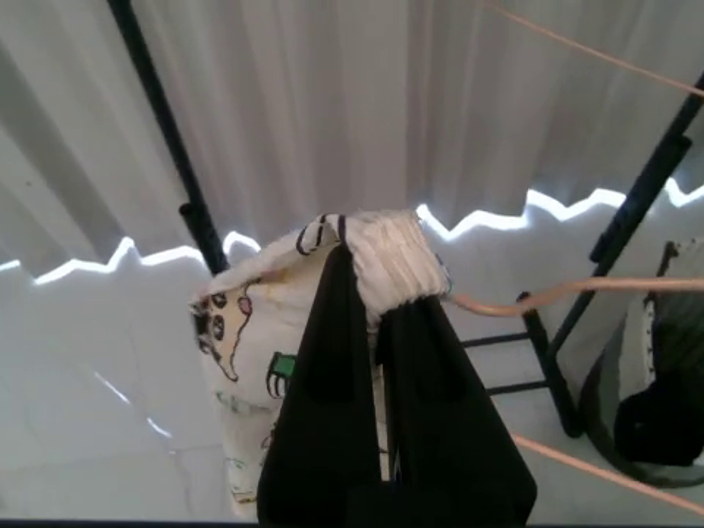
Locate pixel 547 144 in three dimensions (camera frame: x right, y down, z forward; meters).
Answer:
(0.579, -0.354, 1.446)

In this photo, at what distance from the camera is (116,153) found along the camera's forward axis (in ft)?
3.974

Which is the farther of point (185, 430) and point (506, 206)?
point (506, 206)

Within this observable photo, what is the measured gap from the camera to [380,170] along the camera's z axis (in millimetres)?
1376

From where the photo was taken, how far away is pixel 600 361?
3.768ft

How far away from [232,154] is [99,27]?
1.378 feet

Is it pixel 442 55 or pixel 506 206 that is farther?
pixel 506 206

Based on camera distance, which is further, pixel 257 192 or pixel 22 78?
pixel 257 192

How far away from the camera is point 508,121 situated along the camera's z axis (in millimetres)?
1332

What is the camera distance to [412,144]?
131.5cm

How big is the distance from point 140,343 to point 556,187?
1.362 metres

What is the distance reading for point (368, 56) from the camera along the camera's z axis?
1101 mm

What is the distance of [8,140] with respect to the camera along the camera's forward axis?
110.3 cm

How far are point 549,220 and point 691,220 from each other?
0.440 m

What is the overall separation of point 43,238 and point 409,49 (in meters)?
1.201

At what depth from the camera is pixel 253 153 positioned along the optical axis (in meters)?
1.259

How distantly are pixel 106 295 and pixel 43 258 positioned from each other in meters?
0.253

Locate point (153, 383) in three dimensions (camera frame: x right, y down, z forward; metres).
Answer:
(-0.549, 0.331, 1.287)

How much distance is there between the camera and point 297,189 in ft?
4.526

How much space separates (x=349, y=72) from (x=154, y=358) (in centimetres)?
93.2

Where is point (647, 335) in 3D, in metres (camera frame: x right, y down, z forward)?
(0.512, 0.124, 0.851)
